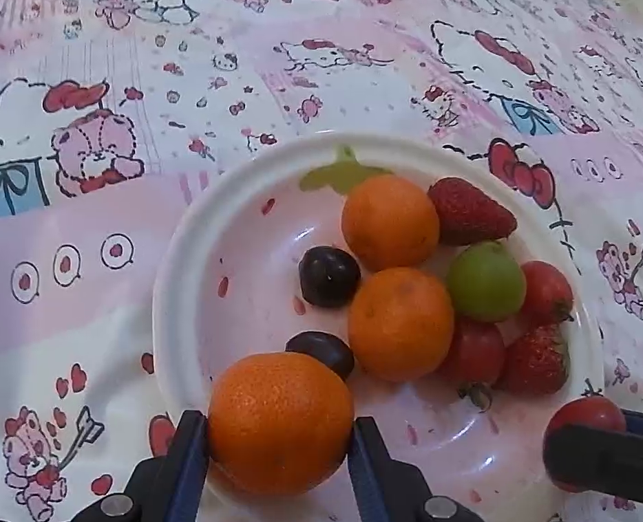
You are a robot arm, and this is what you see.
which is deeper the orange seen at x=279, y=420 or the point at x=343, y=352 point at x=343, y=352
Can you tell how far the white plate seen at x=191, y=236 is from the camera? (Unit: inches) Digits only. 6.5
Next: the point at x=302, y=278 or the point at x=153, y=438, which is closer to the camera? point at x=153, y=438
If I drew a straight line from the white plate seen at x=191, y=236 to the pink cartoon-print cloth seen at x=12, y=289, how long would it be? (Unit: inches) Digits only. 3.3
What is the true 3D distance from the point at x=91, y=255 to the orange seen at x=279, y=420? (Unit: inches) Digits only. 4.4
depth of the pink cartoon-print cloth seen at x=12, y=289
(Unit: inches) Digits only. 5.7
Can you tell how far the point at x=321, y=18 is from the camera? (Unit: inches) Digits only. 11.8
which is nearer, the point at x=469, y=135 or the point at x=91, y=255 point at x=91, y=255
